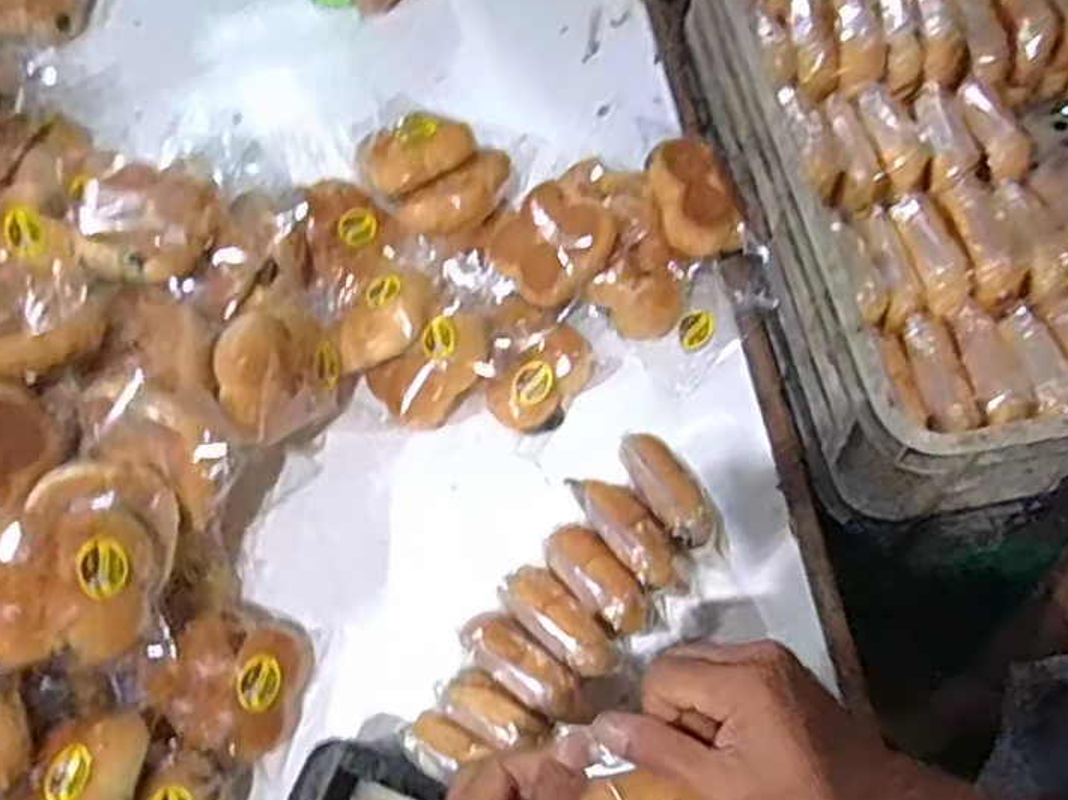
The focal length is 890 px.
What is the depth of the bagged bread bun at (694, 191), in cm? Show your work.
Edges: (673, 138), (714, 259)
True span ≈ 11.4 cm
Span in pixels = √((714 − 673)² + (259 − 138)²) = 128 px
Depth = focal length × true span ÷ span in pixels = 890 × 11.4 ÷ 128 = 79.3 cm
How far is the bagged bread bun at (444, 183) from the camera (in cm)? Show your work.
Edges: (359, 169), (511, 169)
True span ≈ 14.5 cm
Span in pixels = 511 − 359 = 152 px
Depth = focal length × true span ÷ span in pixels = 890 × 14.5 ÷ 152 = 84.9 cm
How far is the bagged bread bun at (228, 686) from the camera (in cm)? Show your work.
Edges: (263, 610), (198, 750)
True span ≈ 12.5 cm
Span in pixels = √((263 − 198)² + (750 − 610)²) = 154 px
Depth = focal length × true span ÷ span in pixels = 890 × 12.5 ÷ 154 = 72.2 cm
